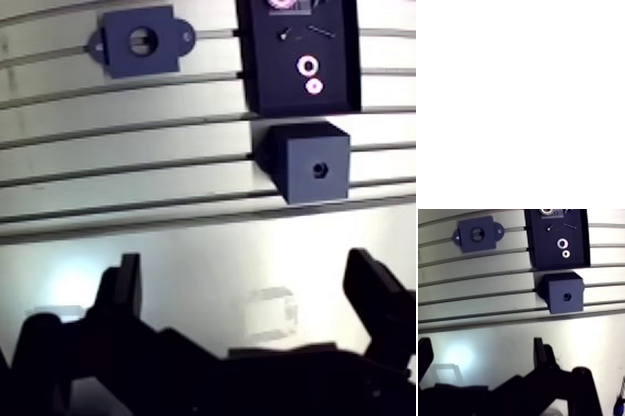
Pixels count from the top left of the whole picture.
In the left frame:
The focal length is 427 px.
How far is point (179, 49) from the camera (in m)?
0.431
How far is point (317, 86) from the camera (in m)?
0.464
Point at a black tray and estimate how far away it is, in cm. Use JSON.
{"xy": [341, 68], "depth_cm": 45.6}
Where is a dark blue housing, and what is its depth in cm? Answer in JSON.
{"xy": [138, 41], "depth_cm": 45.1}
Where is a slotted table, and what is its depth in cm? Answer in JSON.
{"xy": [92, 133], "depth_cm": 49.9}
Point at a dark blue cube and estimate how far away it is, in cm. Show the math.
Location: (309, 162)
Edges: (301, 124), (305, 203)
Apparent size = √((305 − 301)² + (203 − 124)²) = 79 px
True size ≈ 8.9 cm
Distance from the camera = focal length × true size / apparent size = 427 × 8.9 / 79 = 48.1 cm
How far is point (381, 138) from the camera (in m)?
0.498
